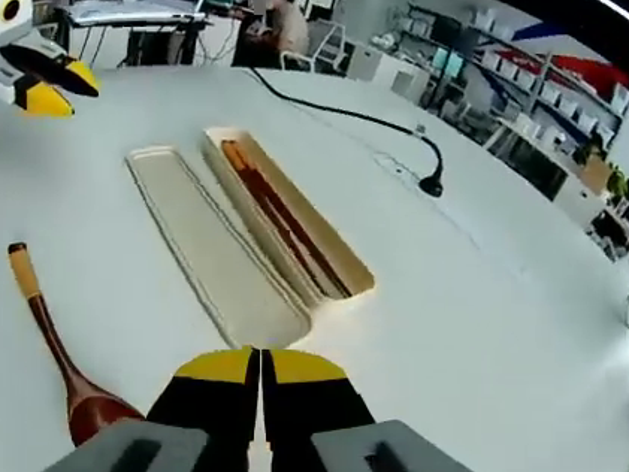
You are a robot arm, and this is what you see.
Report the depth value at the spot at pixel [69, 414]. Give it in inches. 3.7in
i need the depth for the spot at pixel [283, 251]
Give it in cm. 21.7cm
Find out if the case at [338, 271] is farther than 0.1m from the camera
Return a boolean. true
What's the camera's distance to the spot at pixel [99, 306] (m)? 0.152m
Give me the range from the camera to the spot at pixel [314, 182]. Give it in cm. 34.0cm
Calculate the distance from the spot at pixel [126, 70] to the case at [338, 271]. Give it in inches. 21.6in
